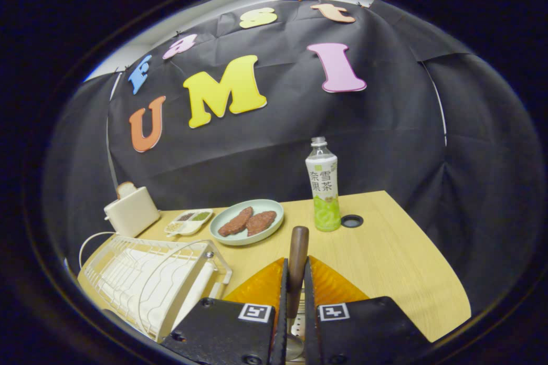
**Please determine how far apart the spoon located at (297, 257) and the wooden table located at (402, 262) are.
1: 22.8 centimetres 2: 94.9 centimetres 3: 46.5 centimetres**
1

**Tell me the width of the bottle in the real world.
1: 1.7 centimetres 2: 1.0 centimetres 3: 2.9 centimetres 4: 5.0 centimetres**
4

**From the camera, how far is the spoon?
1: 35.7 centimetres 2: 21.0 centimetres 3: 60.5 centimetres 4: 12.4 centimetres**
4

